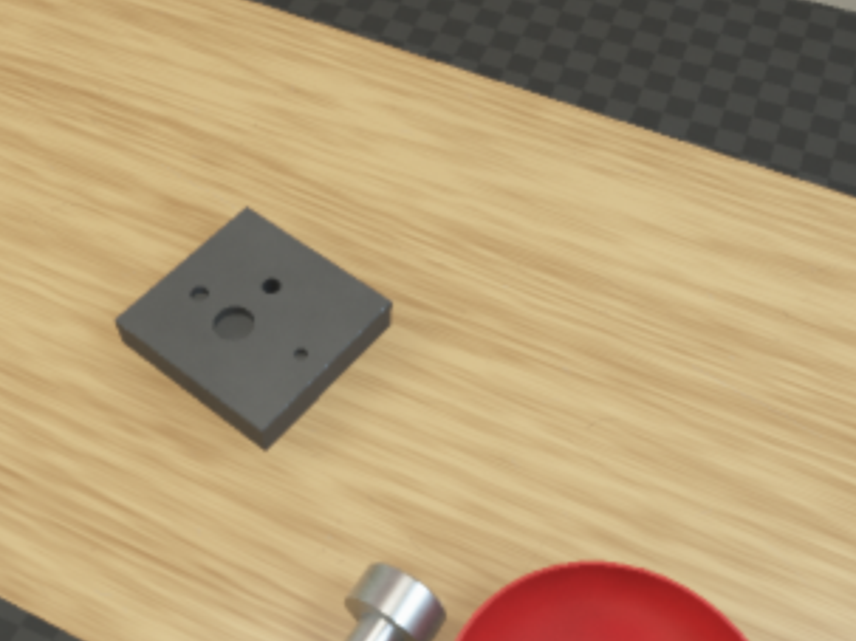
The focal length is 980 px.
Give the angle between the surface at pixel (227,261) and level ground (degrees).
0
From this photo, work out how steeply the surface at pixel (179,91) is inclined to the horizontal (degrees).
0
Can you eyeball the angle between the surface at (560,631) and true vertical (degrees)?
54
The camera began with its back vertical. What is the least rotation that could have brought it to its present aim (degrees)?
55
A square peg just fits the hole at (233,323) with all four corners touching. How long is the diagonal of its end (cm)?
1.6
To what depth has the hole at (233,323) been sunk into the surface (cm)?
0.5
